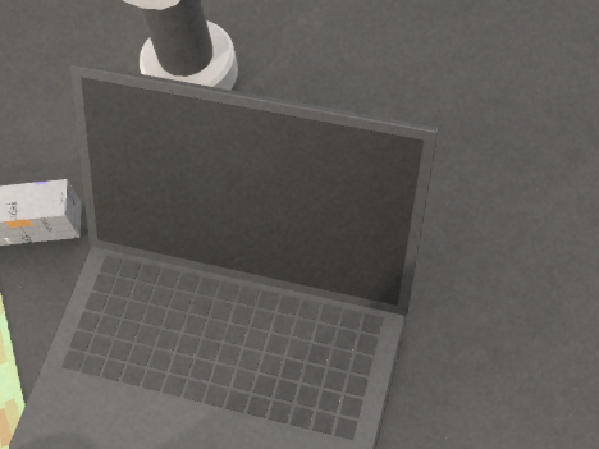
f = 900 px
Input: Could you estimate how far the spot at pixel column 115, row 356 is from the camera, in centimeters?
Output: 78.4 cm
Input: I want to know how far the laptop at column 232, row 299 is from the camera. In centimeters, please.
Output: 80.1 cm
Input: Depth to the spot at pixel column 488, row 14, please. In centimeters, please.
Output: 94.6 cm
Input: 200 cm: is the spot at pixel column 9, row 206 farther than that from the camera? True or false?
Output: false
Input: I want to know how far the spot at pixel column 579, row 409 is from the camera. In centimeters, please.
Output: 74.6 cm
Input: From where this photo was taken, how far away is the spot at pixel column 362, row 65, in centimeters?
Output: 92.8 cm
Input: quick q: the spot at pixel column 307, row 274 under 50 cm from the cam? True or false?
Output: false
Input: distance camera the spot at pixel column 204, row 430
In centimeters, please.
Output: 74.8 cm
